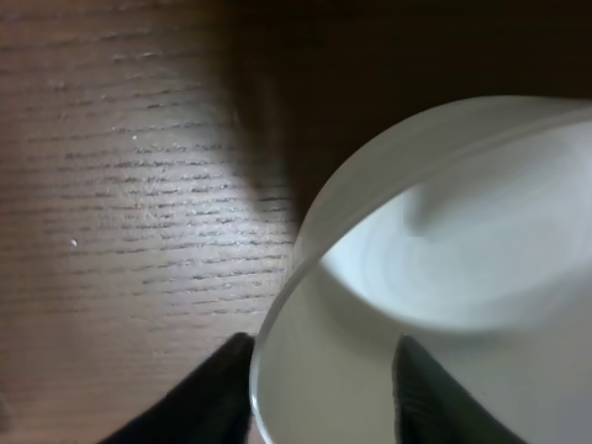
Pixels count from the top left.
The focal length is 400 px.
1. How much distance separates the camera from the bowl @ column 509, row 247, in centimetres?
12.2 cm
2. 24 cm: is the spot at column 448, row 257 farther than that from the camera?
no
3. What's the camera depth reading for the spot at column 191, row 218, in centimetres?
11.5 cm
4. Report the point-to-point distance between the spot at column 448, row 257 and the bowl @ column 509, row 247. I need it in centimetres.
2.0 cm
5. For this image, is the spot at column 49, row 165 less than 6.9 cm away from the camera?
no
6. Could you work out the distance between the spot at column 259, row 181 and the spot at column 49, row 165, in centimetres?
5.3 cm
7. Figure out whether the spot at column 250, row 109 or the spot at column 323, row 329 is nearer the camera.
the spot at column 250, row 109
